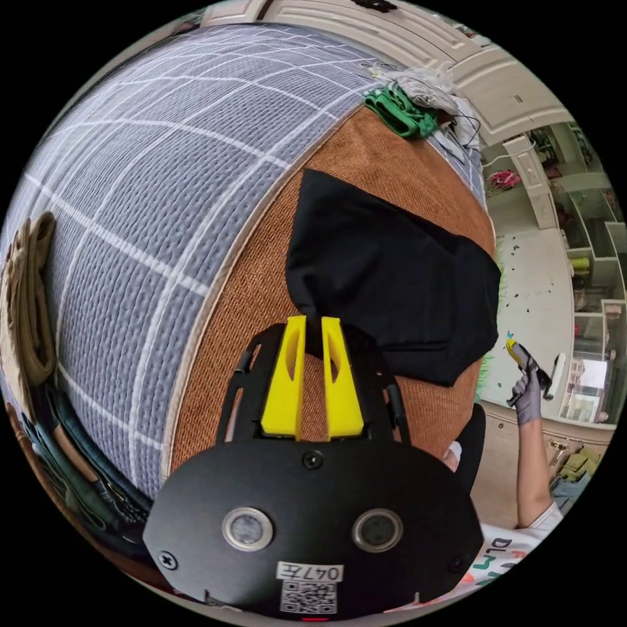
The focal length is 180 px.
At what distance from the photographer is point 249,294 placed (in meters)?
0.22

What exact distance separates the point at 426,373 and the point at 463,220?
510mm

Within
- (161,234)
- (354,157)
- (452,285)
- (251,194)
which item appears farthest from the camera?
(452,285)

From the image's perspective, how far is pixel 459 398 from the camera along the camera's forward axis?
0.40m

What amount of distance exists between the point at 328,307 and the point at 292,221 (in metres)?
0.13

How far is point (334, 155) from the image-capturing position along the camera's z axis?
0.27 metres

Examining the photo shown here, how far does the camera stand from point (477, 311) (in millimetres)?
397

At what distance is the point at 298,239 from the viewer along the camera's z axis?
23.4 cm

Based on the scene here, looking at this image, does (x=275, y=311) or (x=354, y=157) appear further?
(x=354, y=157)

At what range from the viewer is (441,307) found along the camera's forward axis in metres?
0.35

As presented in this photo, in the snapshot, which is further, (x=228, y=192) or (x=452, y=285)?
(x=452, y=285)

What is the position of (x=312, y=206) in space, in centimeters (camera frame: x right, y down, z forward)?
(-0.3, -15.9, 23.4)

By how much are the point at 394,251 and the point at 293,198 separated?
0.626 feet

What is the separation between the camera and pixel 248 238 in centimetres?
21.7

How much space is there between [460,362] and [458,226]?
394 mm

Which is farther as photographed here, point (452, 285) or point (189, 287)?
point (452, 285)

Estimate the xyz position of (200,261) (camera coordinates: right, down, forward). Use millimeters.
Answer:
(-142, -71, 198)

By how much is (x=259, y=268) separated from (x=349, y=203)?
0.563 feet

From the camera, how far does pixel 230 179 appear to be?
0.20 meters

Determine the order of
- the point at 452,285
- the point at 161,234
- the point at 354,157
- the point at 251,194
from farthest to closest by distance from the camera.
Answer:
the point at 452,285 → the point at 354,157 → the point at 251,194 → the point at 161,234

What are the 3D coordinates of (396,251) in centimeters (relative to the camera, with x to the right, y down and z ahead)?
(14.4, -12.0, 29.6)

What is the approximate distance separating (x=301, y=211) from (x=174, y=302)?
0.671ft

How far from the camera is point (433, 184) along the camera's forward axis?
372 mm
